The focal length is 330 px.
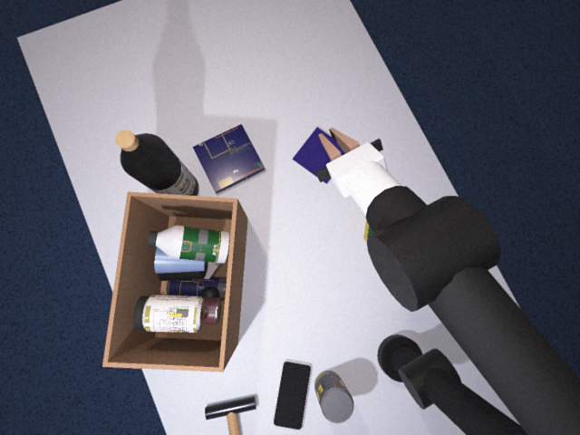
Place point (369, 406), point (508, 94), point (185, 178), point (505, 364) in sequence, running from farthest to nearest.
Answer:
point (508, 94)
point (369, 406)
point (185, 178)
point (505, 364)

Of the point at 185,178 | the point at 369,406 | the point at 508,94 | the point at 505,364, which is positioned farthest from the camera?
the point at 508,94

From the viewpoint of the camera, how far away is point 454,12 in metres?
1.79

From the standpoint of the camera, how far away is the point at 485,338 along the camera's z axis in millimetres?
255

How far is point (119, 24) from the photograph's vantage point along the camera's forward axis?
89.4 centimetres

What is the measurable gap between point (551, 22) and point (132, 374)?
109.56 inches

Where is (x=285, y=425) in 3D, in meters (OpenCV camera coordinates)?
(-0.011, 0.466, 0.736)

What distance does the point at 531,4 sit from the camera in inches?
71.76

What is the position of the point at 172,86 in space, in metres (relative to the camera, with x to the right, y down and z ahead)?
(-0.311, -0.347, 0.870)

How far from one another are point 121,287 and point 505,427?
2.002 ft

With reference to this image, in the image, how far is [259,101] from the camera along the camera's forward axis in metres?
0.87

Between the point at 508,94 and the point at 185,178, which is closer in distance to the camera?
the point at 185,178

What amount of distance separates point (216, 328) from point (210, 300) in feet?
0.47

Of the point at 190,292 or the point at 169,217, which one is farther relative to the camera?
the point at 169,217

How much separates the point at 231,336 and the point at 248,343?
0.493ft

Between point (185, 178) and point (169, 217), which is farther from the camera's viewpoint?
point (169, 217)

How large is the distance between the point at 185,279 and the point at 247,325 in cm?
18.7

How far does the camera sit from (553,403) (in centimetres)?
23.8

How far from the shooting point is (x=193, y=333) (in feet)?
2.51

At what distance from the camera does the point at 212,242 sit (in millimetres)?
611

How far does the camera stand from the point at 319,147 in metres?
0.85

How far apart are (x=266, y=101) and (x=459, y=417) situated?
78.2 cm

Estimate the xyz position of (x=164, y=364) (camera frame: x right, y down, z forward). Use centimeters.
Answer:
(-21.1, 24.7, 55.2)
